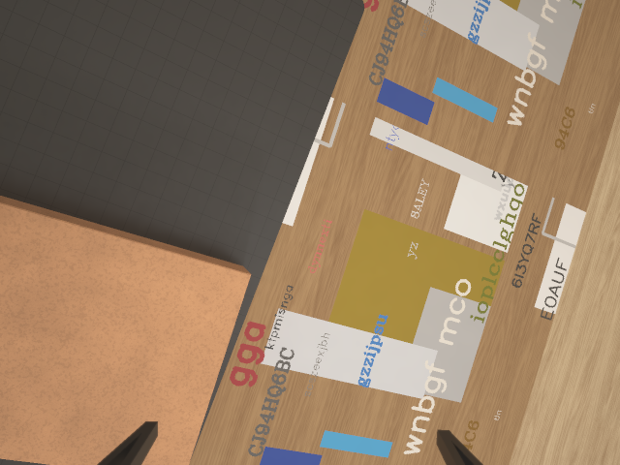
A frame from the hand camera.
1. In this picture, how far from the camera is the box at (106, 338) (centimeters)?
29.6 cm
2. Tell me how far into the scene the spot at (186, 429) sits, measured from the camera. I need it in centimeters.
31.7 cm
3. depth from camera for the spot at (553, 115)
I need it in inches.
18.1 in
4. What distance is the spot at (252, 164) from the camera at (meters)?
0.364 m
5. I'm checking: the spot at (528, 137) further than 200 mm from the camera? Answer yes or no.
yes
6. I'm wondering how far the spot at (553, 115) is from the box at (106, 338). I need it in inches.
19.6 in
